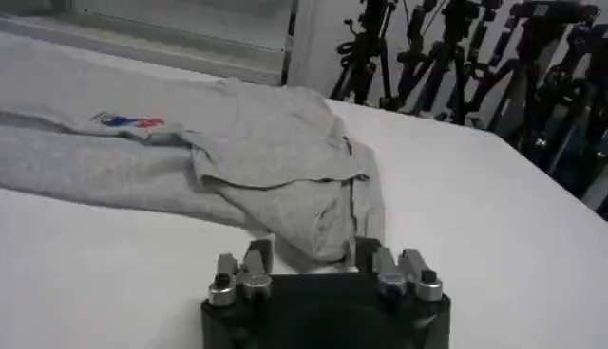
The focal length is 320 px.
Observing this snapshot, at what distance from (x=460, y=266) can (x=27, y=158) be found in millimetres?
381

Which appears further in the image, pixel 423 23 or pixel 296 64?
pixel 296 64

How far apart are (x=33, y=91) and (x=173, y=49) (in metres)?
0.703

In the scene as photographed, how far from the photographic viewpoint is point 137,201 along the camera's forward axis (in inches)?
9.81

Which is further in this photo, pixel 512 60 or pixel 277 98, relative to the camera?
pixel 512 60

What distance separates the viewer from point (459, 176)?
410 millimetres

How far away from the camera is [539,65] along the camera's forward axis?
1038 mm

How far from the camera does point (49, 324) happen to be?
0.510 ft

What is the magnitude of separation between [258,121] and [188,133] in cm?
13.3

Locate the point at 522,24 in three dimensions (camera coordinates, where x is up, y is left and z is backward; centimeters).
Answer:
(51.9, -71.6, -103.5)

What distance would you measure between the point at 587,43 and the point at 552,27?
0.108 metres

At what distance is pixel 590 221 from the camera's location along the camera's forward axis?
36.8cm

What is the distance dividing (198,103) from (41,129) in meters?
0.186

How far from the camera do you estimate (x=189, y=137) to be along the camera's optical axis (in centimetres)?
31.1

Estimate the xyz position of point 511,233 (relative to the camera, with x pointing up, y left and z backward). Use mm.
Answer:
(-54, -205, -313)

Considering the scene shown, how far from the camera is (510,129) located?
1.087 metres

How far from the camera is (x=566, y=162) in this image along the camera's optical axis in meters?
1.072

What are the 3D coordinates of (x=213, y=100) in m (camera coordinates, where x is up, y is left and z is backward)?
(0.121, 0.143, -0.475)

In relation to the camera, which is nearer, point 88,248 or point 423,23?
point 88,248

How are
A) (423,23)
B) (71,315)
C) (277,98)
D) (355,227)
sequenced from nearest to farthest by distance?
1. (71,315)
2. (355,227)
3. (277,98)
4. (423,23)

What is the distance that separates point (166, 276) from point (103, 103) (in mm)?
316

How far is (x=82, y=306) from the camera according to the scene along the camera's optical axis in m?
0.166

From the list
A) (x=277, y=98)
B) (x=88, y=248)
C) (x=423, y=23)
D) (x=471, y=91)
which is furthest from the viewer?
(x=471, y=91)
